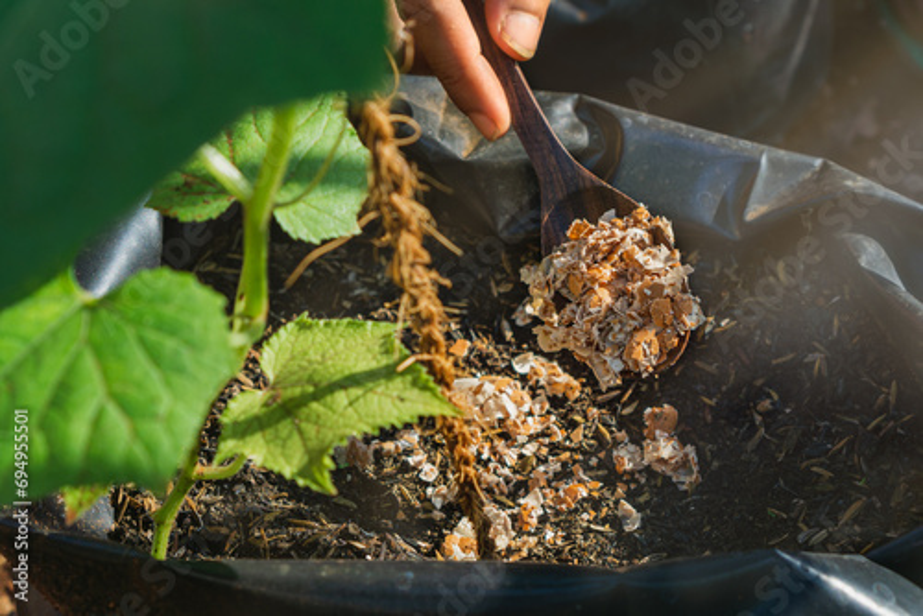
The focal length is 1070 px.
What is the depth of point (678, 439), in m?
0.54
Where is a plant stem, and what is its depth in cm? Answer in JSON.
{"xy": [261, 233], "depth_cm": 33.0}
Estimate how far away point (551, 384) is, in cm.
54.7
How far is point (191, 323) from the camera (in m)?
0.32
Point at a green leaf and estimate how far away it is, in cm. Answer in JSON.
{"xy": [325, 397], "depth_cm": 37.1}
